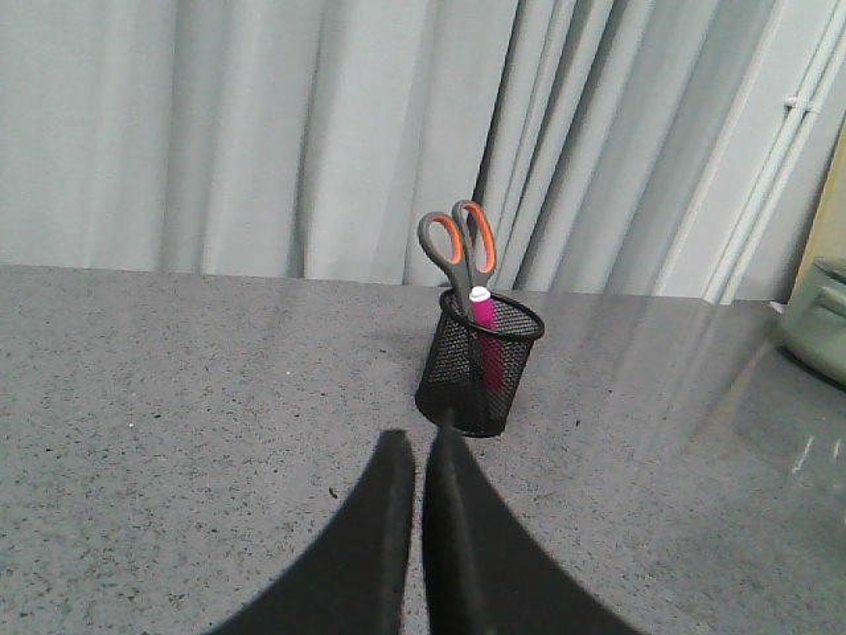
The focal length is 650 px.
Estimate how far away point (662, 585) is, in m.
0.43
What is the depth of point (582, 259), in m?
0.97
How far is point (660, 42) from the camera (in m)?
0.86
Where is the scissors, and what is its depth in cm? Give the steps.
Location: (459, 267)
Opposite edges: (441, 268), (493, 242)
Span in the image = √((493 − 441)² + (268 − 242)²) = 58 px
True span ≈ 5.0 cm
Depth = focal length × true span ÷ span in the image = 650 × 5.0 ÷ 58 = 56.0 cm
